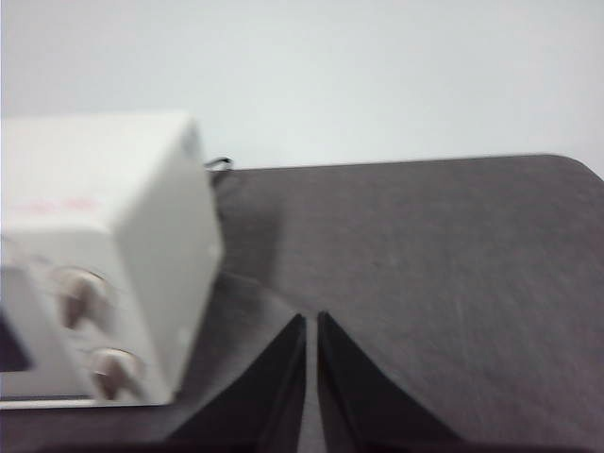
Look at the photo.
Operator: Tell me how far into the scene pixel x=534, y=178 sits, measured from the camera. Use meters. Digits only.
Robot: 0.677
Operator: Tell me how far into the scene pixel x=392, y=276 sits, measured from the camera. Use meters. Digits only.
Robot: 0.502
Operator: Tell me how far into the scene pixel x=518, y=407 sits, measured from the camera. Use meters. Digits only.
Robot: 0.357
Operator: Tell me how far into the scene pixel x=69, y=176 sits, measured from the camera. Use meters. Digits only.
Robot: 0.305
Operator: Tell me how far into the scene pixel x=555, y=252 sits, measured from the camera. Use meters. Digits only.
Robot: 0.522
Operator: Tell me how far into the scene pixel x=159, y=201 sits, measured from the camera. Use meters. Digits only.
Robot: 0.317
